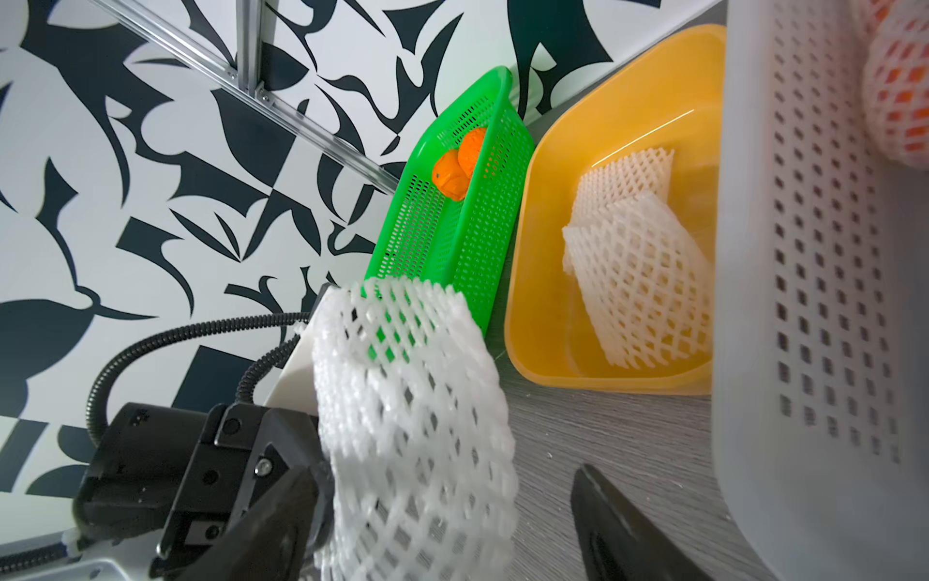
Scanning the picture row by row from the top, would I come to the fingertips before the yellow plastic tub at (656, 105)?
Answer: No
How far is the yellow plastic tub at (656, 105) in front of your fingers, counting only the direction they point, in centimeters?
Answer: 25.2 centimeters
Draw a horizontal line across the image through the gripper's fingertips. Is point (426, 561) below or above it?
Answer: Below
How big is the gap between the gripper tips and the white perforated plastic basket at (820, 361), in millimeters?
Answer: 142 millimeters
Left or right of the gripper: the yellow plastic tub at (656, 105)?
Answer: Right
